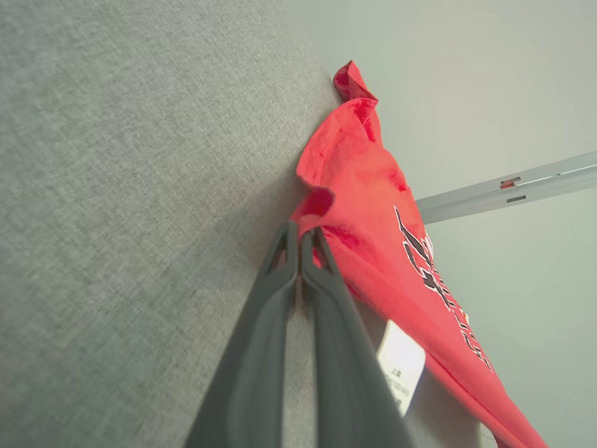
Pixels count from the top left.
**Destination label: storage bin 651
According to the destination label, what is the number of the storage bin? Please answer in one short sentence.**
The storage bin number is 651.

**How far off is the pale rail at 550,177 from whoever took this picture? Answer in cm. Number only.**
59.7

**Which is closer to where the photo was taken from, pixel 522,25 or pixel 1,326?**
pixel 1,326

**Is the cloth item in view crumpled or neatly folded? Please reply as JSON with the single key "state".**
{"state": "crumpled"}

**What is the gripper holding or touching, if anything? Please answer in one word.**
Fabric

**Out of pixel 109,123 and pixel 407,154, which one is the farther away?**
pixel 407,154

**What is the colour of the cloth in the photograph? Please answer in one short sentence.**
The cloth is red.

